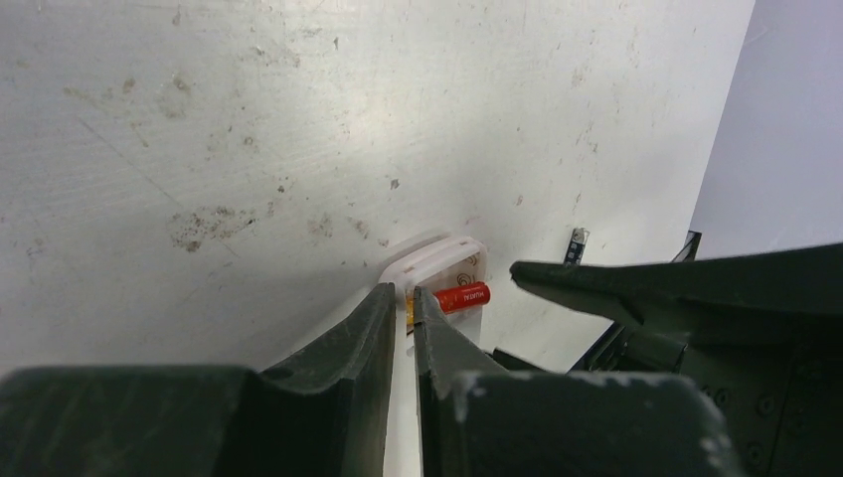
[request] Which direction, left or right, aligns the end effector with the red-orange battery? Answer in a sentence.
[reply] That's right.
[request] Does the TCP fall short of the red-orange battery after 1.1 in along its heading?
[reply] No
